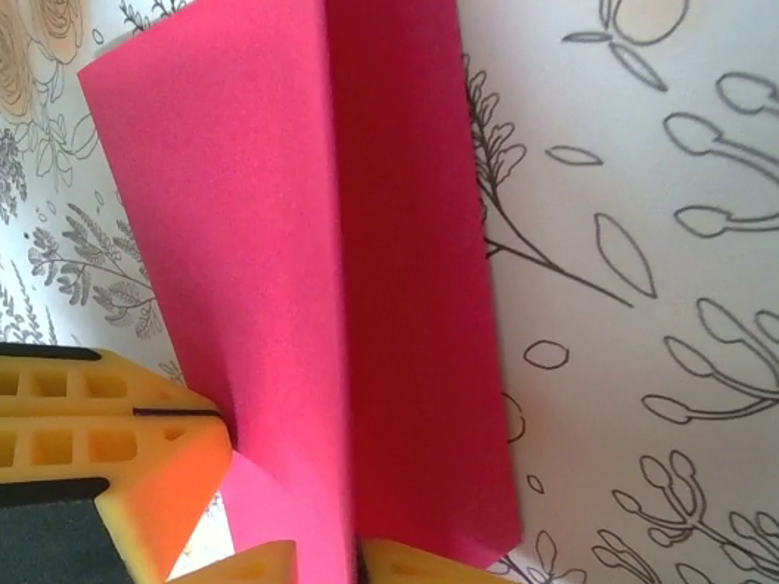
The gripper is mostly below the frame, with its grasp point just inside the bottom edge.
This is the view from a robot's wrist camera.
Using the gripper's own axes, the move from the fingertips to the pink paper at column 304, row 208 is 0.3 centimeters left, 5.3 centimeters up and 1.9 centimeters forward.
